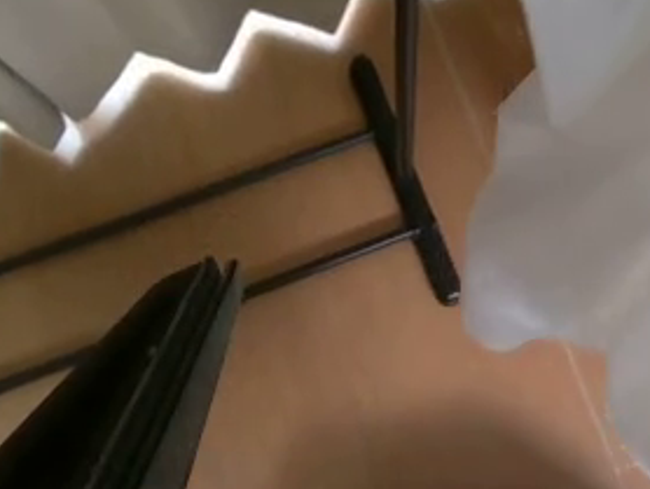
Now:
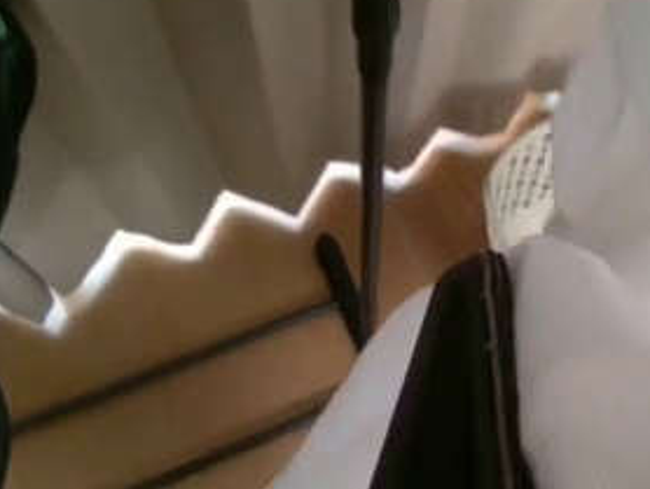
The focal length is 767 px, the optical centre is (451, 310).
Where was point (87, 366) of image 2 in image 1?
[106, 196]
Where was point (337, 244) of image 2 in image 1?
[373, 66]
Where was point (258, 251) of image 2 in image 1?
[290, 76]
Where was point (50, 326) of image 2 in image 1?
[63, 153]
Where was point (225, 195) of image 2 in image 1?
[253, 15]
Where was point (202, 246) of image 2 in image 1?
[228, 73]
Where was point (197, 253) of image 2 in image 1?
[223, 81]
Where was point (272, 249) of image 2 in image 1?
[305, 73]
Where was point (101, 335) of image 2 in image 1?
[118, 164]
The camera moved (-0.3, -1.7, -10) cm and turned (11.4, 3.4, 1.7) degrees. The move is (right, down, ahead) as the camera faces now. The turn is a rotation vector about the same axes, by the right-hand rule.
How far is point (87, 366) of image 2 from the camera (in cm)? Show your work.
In image 1: (106, 196)
Lens distortion: small
Without the rotation = (106, 196) rotated by (-11.4, -3.4, -1.7) degrees = (52, 360)
Shift in x = 52 - 87 = -35 px
Pixels from centre = 52 - 451 = -399 px
Depth = (focal length * move right - pixels from centre * move ahead) / shift = (767 * (-0.3) - (-399) * (-10)) / (-35) = (-230.1 - 3990) / (-35) = -4220.1 / (-35) = 120.6 cm
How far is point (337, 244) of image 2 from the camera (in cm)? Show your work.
In image 1: (373, 66)
Lens distortion: small
Without the rotation = (373, 66) rotated by (-11.4, -3.4, -1.7) degrees = (326, 228)
Shift in y = 228 - 244 = -16 px
Pixels from centre = 228 - 310 = -82 px
Depth = (focal length * move down - pixels from centre * move ahead) / shift = (767 * (-1.7) - (-82) * (-10)) / (-16) = (-1303.9 - 820) / (-16) = -2123.9 / (-16) = 132.7 cm
